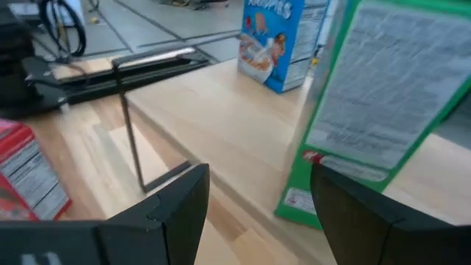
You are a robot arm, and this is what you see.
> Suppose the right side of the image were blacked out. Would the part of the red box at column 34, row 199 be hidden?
no
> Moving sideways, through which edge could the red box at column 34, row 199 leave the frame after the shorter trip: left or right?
left
